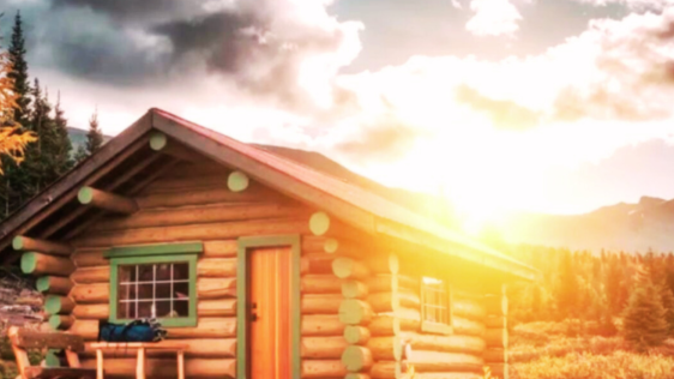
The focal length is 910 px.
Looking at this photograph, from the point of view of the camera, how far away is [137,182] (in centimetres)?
1542

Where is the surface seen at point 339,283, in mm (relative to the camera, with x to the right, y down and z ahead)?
(36, 1418, 13817)

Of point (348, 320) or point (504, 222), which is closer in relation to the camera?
point (348, 320)

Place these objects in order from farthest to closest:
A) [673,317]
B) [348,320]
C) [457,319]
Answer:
[673,317] → [457,319] → [348,320]

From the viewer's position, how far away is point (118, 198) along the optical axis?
1502 centimetres

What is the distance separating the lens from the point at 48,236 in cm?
1545

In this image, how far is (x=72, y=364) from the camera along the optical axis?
582 inches

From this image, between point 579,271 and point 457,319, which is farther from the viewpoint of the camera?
point 579,271

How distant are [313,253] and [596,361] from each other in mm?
10821

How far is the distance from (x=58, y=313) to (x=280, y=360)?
4129mm

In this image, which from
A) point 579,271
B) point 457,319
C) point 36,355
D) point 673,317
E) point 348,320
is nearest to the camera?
point 348,320

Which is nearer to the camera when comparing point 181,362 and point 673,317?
point 181,362

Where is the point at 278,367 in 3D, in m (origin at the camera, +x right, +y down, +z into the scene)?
(-0.92, 2.79, 14.28)

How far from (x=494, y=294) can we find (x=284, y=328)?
7.36m

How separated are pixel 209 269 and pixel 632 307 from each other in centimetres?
3327

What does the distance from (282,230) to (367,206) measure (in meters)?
1.80

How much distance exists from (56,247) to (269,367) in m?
4.32

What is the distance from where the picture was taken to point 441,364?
16750 millimetres

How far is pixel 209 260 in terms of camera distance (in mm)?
14729

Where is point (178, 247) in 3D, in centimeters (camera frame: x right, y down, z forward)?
(-262, 96, 1493)

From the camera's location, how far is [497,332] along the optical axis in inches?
786

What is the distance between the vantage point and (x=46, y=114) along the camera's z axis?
4994cm

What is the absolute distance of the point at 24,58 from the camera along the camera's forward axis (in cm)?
5362
